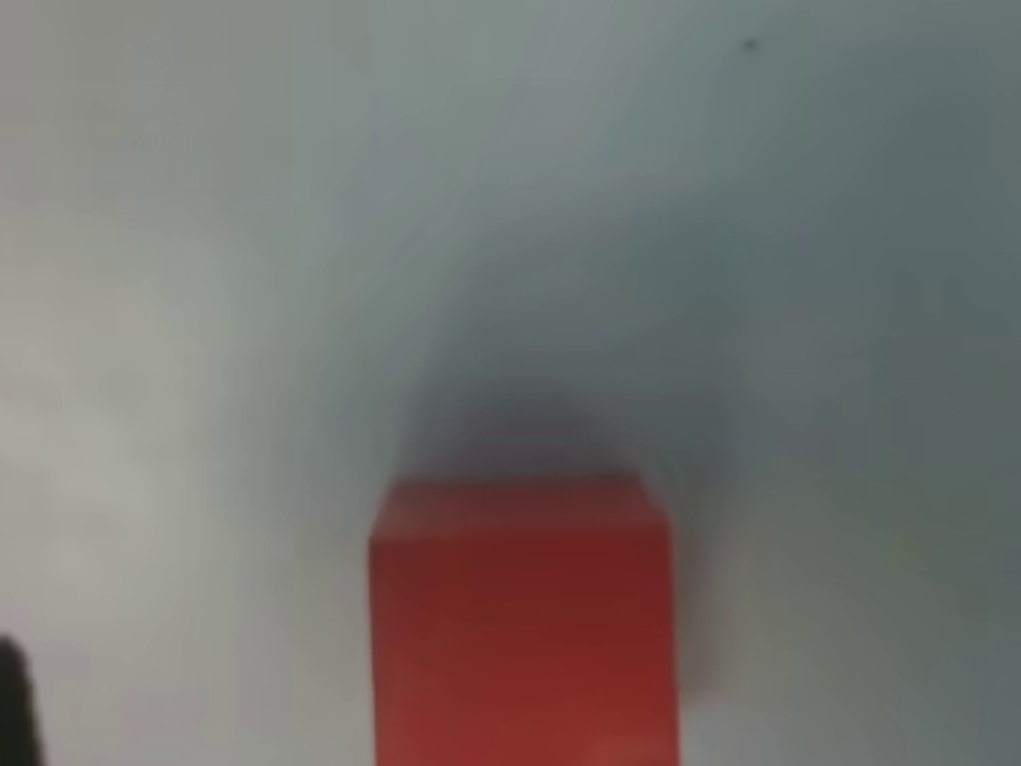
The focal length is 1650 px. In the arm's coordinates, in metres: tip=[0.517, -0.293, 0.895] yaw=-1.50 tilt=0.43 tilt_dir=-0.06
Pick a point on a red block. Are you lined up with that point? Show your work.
Red block: pixel (522, 661)
Spot straight below the gripper: (598, 547)
Gap right in the image ~ -0.010 m
Gap up in the image ~ -0.014 m
Image right, in the arm's axes = (cos(yaw), sin(yaw)) = (cos(-1.50), sin(-1.50)) = (0.071, -0.997)
Image up, in the arm's axes = (-sin(yaw), cos(yaw)) = (0.997, 0.071)
Move = gap right * image right + gap up * image up = -0.010 * (0.071, -0.997) + (-0.014) * (0.997, 0.071) = (-0.015, 0.009) m
New position = tip + move = (0.517, -0.293) + (-0.015, 0.009) = (0.502, -0.284) m
Length of the move = sqrt((-0.015)**2 + 0.009**2) = 0.017 m
Lined up (within 0.02 m)? 0.017 < 0.02, so yes
